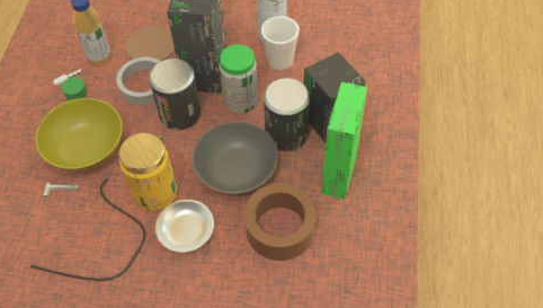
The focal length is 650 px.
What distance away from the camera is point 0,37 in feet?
7.019

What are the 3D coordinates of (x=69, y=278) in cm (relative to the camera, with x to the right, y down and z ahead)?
(-30.8, 18.8, 98.0)

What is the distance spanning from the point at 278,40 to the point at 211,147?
256 mm

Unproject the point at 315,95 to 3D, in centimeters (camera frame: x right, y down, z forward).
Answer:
(7.1, -9.4, 104.5)

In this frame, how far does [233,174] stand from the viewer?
42.22 inches

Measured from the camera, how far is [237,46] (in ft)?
3.529

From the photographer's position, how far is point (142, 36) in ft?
4.102

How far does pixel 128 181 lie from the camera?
974 mm

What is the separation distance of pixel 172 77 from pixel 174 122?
89 millimetres

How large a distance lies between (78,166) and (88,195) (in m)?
0.058

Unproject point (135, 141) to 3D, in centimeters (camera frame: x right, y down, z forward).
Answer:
(-20.3, -1.9, 96.4)

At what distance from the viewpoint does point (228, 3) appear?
130.1 cm

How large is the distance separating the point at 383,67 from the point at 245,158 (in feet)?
1.053

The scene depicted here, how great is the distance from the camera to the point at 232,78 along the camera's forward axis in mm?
1063

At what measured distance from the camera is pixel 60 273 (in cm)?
98.0

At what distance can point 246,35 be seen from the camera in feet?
4.106
